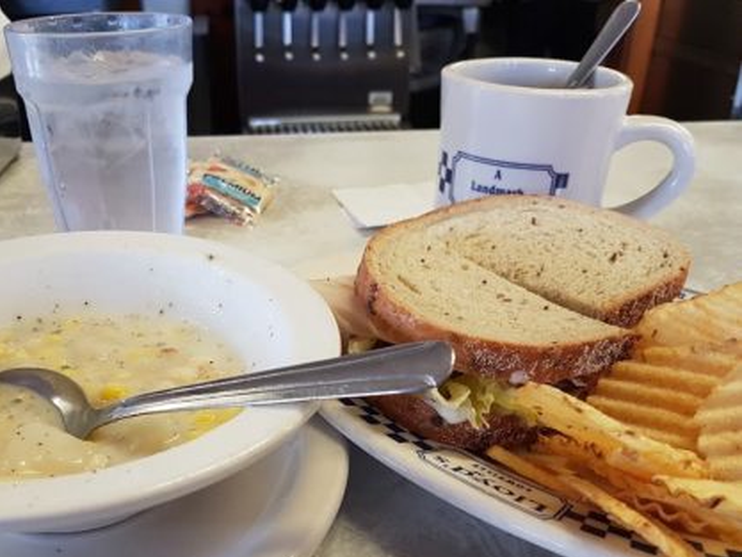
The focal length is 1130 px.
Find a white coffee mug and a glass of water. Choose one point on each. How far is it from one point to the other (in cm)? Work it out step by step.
White coffee mug: at (545, 134), depth ≈ 48.6 cm
Glass of water: at (107, 116), depth ≈ 50.8 cm
Difference in the image plane ≈ 19.3 cm
Depth difference = 50.8 − 48.6 = 2.2 cm
Distance = √(difference in the image plane² + depth difference²) = √(19.3² + 2.2²) = 19.4 cm
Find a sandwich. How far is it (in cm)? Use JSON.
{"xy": [504, 303], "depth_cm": 43.6}
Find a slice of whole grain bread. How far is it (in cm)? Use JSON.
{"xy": [475, 308], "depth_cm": 42.7}
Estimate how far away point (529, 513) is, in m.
0.34
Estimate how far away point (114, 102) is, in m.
0.51
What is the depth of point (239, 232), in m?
0.59
